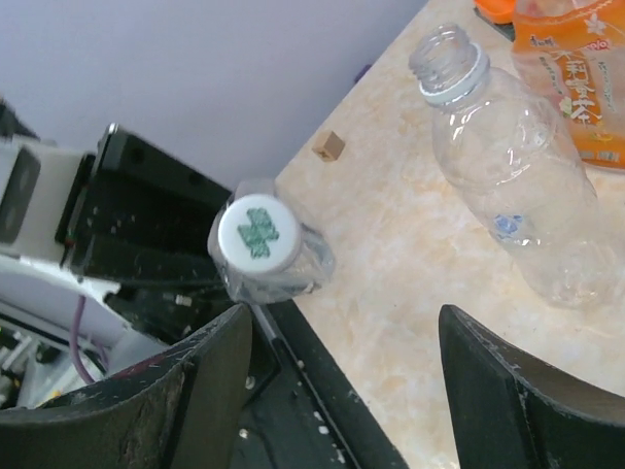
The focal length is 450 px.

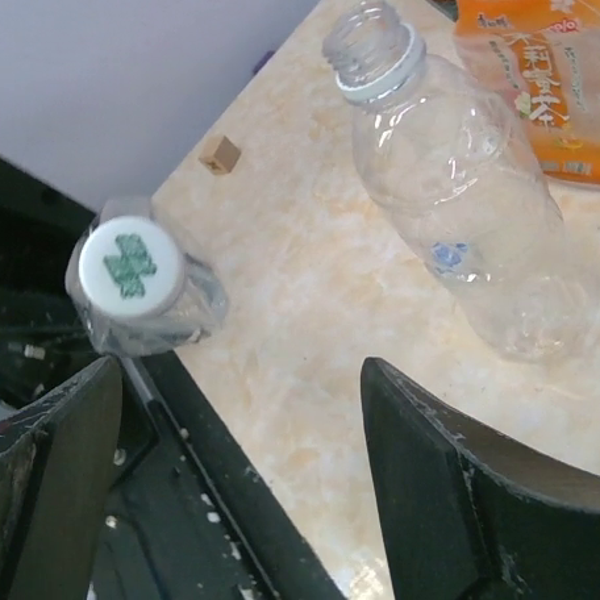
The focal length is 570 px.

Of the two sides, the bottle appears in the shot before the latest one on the right.
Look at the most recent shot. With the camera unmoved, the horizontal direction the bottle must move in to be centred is left.
